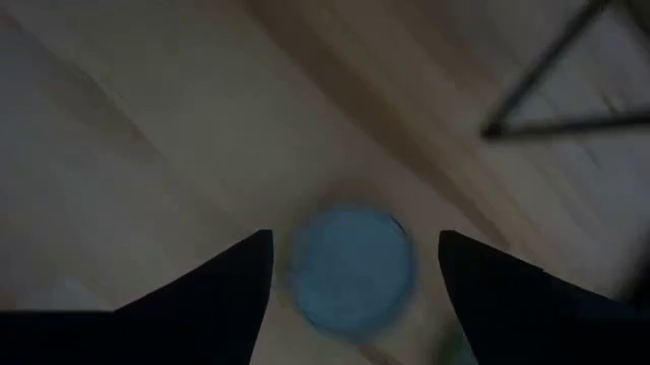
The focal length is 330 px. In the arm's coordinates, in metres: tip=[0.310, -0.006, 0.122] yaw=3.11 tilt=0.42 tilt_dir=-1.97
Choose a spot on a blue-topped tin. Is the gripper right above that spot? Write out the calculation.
Blue-topped tin: at (352, 266)
Going straight down, the gripper lands at: (313, 215)
Error right in the picture ≈ 0.027 m
Error up in the picture ≈ -0.035 m
Picture right, in the arm's axes = (cos(yaw), sin(yaw)) = (cos(3.11), sin(3.11)) = (-1.000, 0.032)
Picture up, in the arm's axes = (-sin(yaw), cos(yaw)) = (-0.032, -1.000)
Move = error right × picture right + error up × picture up = 0.027 × (-1.000, 0.032) + (-0.035) × (-0.032, -1.000) = (-0.026, 0.036) m
New position = tip + move = (0.310, -0.006) + (-0.026, 0.036) = (0.284, 0.030) m
Distance to move = √((-0.026)² + 0.036²) = 0.044 m
Lined up (within 0.02 m)? 0.044 ≥ 0.02, so no
